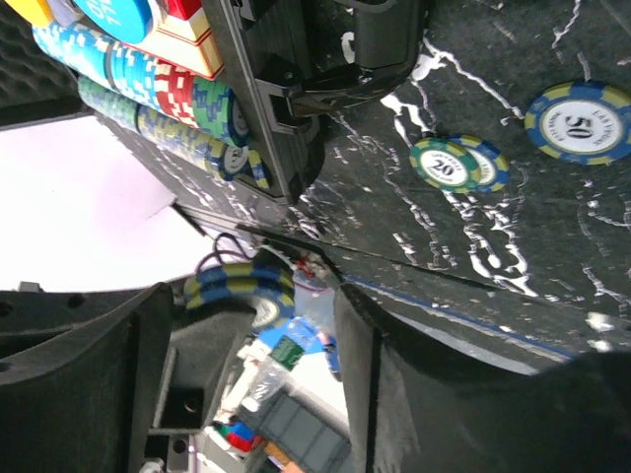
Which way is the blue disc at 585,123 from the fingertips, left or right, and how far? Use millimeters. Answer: right 129 millimetres
